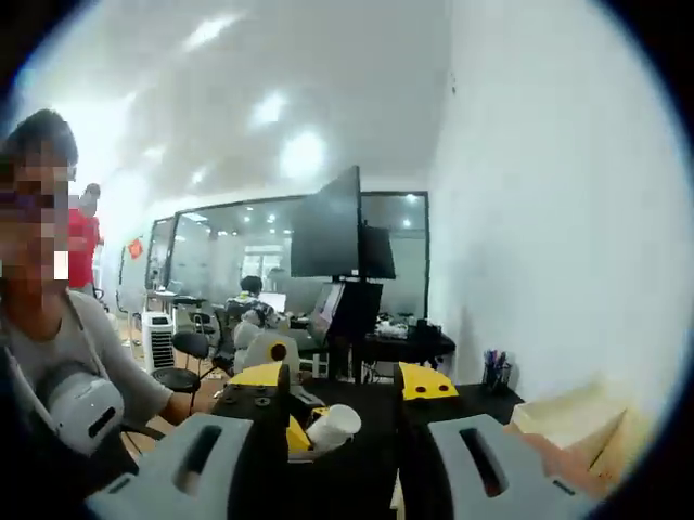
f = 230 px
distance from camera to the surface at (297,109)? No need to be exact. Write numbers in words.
five feet
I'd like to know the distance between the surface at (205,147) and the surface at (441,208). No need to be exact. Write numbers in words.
eight feet
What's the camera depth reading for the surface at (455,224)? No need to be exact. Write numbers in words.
five feet
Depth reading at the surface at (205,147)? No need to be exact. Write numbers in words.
seven feet
